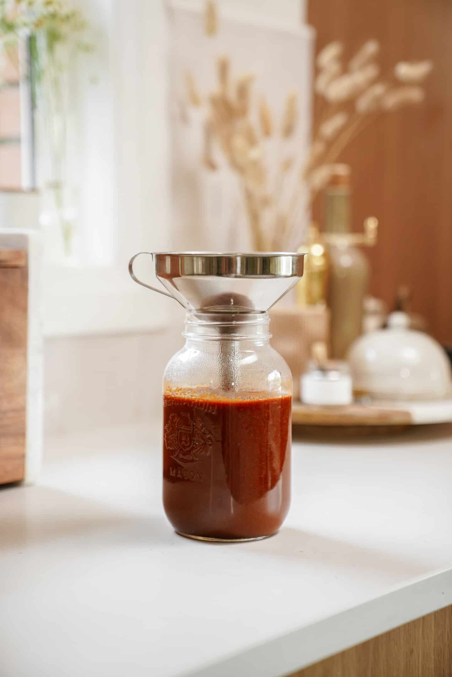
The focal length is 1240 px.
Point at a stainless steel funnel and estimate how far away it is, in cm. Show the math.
Location: (223, 279)
Edge pixels: (131, 276), (298, 279)
Apparent size = √((298 - 131)² + (279 - 276)²) = 167 px
Physical size ≈ 12.6 cm
Depth = focal length · physical size / apparent size = 1240 · 12.6 / 167 = 93.6 cm
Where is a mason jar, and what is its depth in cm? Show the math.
Location: (226, 430)
Edge pixels: (226, 313), (226, 540)
Apparent size = 540 - 313 = 227 px
Physical size ≈ 17.7 cm
Depth = focal length · physical size / apparent size = 1240 · 17.7 / 227 = 96.7 cm
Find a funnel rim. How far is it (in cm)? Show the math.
Location: (227, 254)
Edge pixels: (152, 252), (305, 254)
Apparent size = √((305 - 152)² + (254 - 252)²) = 153 px
Physical size ≈ 11.4 cm
Depth = focal length · physical size / apparent size = 1240 · 11.4 / 153 = 92.4 cm
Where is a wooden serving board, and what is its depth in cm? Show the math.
Location: (347, 416)
Edge pixels: (292, 414), (411, 418)
Apparent size = √((411 - 292)² + (418 - 414)²) = 119 px
Physical size ≈ 12.5 cm
Depth = focal length · physical size / apparent size = 1240 · 12.5 / 119 = 130.3 cm
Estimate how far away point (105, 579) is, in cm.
90.0
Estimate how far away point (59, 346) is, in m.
1.38
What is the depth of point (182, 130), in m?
1.48
